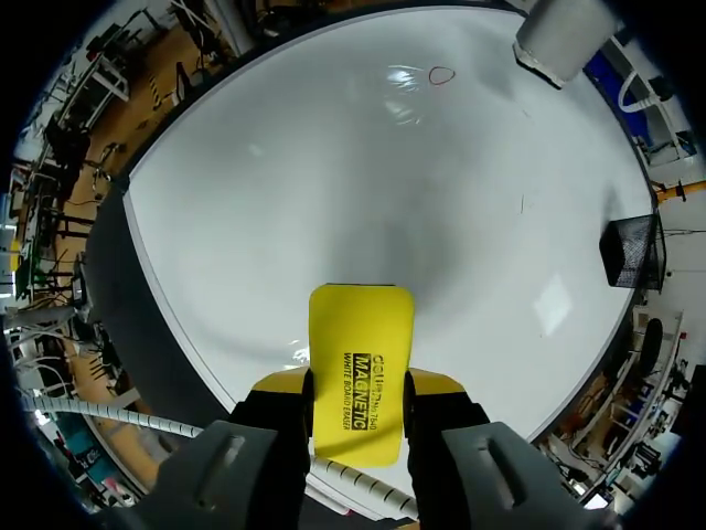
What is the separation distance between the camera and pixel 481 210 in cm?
17.4

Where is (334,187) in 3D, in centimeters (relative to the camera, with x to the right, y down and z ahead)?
(-1.9, -6.5, 17.3)

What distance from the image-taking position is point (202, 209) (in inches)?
6.79

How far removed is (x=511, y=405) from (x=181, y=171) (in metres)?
0.424

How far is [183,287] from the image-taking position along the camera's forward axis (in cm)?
17.3

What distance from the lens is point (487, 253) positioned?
174 millimetres

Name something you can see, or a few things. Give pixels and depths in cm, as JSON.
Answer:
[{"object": "eraser", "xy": [361, 371], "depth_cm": 10.1}]

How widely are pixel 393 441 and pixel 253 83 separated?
1.085 ft

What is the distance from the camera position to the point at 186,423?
6.76 inches

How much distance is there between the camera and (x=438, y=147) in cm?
17.3

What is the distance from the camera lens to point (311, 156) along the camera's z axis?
0.173 metres

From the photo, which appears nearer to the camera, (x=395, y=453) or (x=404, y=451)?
(x=395, y=453)

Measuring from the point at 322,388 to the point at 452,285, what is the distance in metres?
0.126

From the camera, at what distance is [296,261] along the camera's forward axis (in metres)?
0.173

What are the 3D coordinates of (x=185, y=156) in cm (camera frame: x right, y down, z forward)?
(-18.2, -12.0, 17.2)

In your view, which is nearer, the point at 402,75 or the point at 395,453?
the point at 395,453

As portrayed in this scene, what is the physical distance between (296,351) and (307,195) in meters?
0.124
